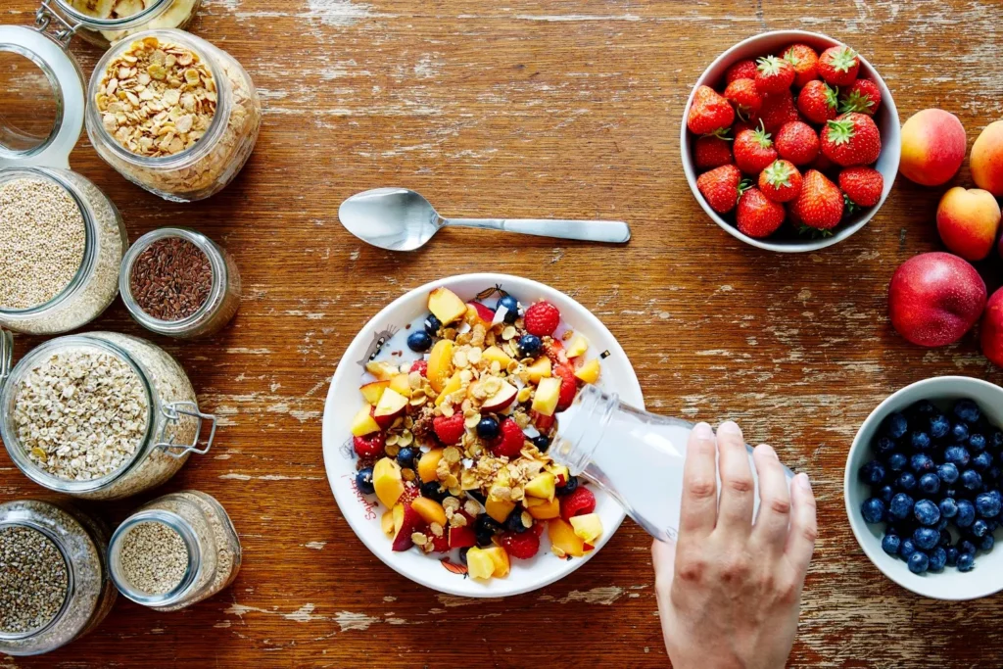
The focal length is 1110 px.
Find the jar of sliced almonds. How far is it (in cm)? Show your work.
Pixel: (172, 115)
Endpoints: (100, 60), (243, 165)
Span in the image = sqrt((243 - 100)**2 + (165 - 60)**2) = 177 px
Actual span ~ 10.9 cm
Distance from the camera = focal length * actual span / span in the image = 1110 * 10.9 / 177 = 68.4 cm
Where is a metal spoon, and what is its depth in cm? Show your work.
Pixel: (424, 220)
Endpoints: (338, 215), (629, 233)
Span in the image = sqrt((629 - 338)**2 + (233 - 215)**2) = 292 px
Actual span ~ 19.3 cm
Distance from the camera = focal length * actual span / span in the image = 1110 * 19.3 / 292 = 73.4 cm
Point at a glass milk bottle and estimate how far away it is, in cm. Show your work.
Pixel: (628, 457)
Endpoints: (564, 411), (756, 509)
Span in the image = sqrt((756 - 564)**2 + (509 - 411)**2) = 216 px
Actual span ~ 12.3 cm
Distance from the camera = focal length * actual span / span in the image = 1110 * 12.3 / 216 = 63.2 cm
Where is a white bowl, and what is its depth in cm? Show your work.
Pixel: (371, 508)
Endpoints: (410, 578), (515, 277)
Span in the image = sqrt((515 - 410)**2 + (578 - 277)**2) = 319 px
Actual span ~ 20.4 cm
Distance from the camera = focal length * actual span / span in the image = 1110 * 20.4 / 319 = 71.0 cm
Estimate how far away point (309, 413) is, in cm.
74.8
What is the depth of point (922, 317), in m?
0.716
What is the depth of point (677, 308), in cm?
74.9
